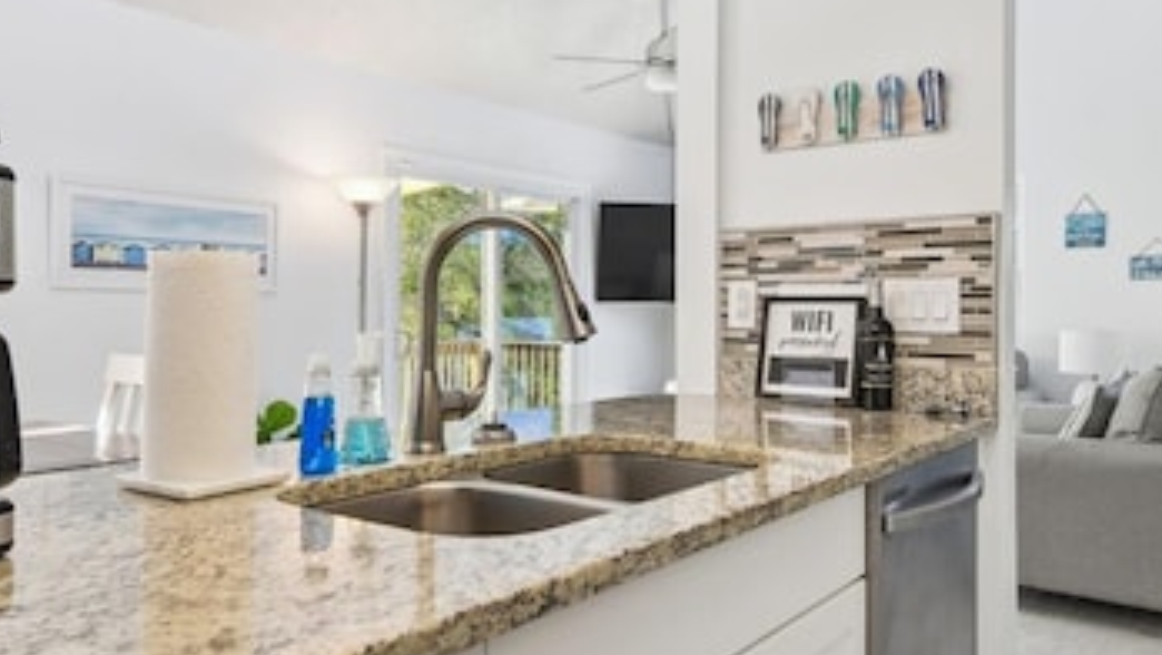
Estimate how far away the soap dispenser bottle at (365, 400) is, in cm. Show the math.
Opposite edges: (365, 332), (365, 466)
Real size ≈ 21.8 cm
Apparent size = 466 − 332 = 134 px
Focal length ≈ 960 px
Distance = focal length × real size / apparent size = 960 × 21.8 / 134 = 156.2 cm
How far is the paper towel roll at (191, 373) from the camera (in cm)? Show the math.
Opposite edges: (200, 250), (197, 495)
Real size ≈ 31.5 cm
Apparent size = √((200 − 197)² + (495 − 250)²) = 245 px
Distance = focal length × real size / apparent size = 960 × 31.5 / 245 = 123.4 cm
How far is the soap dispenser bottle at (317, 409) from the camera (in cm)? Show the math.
Opposite edges: (317, 355), (317, 477)
Real size ≈ 18.1 cm
Apparent size = 477 − 355 = 122 px
Distance = focal length × real size / apparent size = 960 × 18.1 / 122 = 142.4 cm
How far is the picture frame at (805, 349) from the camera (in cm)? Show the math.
Opposite edges: (757, 349), (861, 349)
Real size ≈ 25.6 cm
Apparent size = 861 − 757 = 104 px
Distance = focal length × real size / apparent size = 960 × 25.6 / 104 = 236.3 cm
